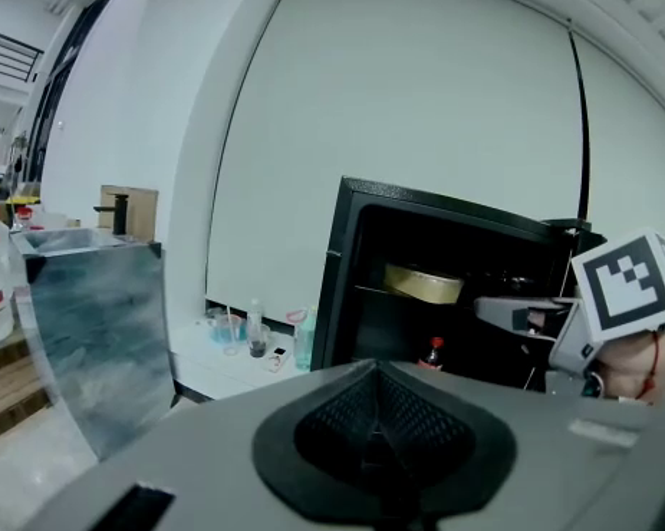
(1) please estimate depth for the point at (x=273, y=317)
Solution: Around 96.3 centimetres
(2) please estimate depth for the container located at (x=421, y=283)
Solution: Around 35.6 centimetres
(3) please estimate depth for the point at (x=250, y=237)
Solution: Around 92.0 centimetres
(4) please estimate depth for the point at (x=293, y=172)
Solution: Around 83.5 centimetres
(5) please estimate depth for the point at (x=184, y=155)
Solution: Around 73.4 centimetres
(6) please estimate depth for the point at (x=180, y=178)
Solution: Around 75.4 centimetres
